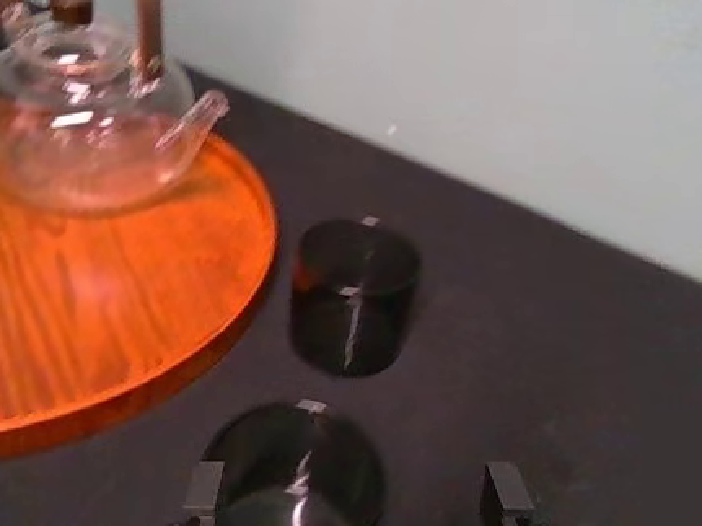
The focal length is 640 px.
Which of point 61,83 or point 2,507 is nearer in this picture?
point 2,507

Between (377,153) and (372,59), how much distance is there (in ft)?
0.25

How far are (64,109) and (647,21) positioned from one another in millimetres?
365

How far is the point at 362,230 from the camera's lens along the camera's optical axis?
359mm

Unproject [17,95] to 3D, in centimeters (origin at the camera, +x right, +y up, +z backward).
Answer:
(-20.2, 10.1, -38.3)

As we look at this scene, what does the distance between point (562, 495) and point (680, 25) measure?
11.70 inches

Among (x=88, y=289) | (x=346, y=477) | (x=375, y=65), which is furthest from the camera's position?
(x=375, y=65)

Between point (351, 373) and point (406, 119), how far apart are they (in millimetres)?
276

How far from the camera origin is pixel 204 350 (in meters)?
0.32

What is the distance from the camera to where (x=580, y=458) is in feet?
1.03

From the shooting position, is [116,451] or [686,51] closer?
[116,451]

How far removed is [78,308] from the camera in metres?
0.35

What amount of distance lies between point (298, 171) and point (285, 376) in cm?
21.6

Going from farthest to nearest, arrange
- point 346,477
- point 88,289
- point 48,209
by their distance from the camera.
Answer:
1. point 48,209
2. point 88,289
3. point 346,477

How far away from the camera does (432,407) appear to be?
0.33 metres

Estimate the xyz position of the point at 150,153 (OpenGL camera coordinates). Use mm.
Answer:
(-125, 68, -399)

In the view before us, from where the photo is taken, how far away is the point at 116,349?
1.077 feet

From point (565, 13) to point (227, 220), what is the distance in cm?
26.6

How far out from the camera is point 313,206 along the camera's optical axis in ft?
1.53

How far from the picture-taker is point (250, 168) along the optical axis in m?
0.47

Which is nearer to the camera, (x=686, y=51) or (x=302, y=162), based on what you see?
(x=686, y=51)

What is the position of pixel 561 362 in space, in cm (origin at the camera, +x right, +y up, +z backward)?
(12.0, -5.7, -36.9)

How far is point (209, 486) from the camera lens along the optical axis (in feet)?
0.53
